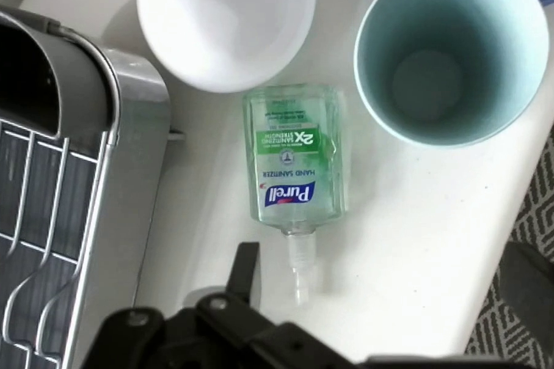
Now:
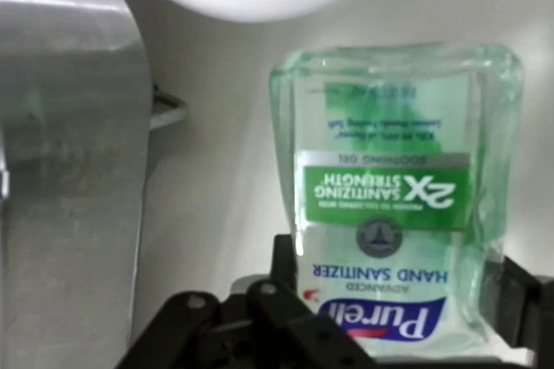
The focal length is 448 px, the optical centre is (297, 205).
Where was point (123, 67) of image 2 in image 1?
[160, 107]
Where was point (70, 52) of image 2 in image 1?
[143, 97]
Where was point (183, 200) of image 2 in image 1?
[180, 191]
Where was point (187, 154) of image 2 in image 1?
[184, 164]
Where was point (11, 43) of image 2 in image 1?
[127, 91]
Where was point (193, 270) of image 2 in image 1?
[182, 236]
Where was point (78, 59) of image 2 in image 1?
[145, 100]
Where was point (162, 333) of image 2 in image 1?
on the gripper
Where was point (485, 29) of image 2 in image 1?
[337, 101]
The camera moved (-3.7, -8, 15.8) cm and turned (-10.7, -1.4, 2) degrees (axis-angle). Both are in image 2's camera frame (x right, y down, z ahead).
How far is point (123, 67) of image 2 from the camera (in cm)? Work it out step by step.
Match in image 1: (160, 107)
Lens distortion: small
With the camera's turn undone = (160, 107) rotated by (10.7, 1.4, -2) degrees = (159, 21)
Disparity in y = 21 - 67 = -46 px
Pixels from centre = 21 - 205 = -184 px
Depth = (focal length * move down - pixels from centre * move ahead) / disparity = (448 * (-8) - (-184) * 15.8) / (-46) = (-3584 - (-2907.2)) / (-46) = -676.8 / (-46) = 14.7 cm
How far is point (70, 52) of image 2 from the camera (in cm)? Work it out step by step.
Match in image 1: (143, 97)
Lens distortion: small
With the camera's turn undone = (143, 97) rotated by (10.7, 1.4, -2) degrees = (140, 10)
Disparity in x = 140 - 70 = 70 px
Pixels from centre = 140 - 297 = -157 px
Depth = (focal length * move right - pixels from centre * move ahead) / disparity = (448 * (-3.7) - (-157) * 15.8) / 70 = (-1657.6 - (-2480.6)) / 70 = 823 / 70 = 11.8 cm
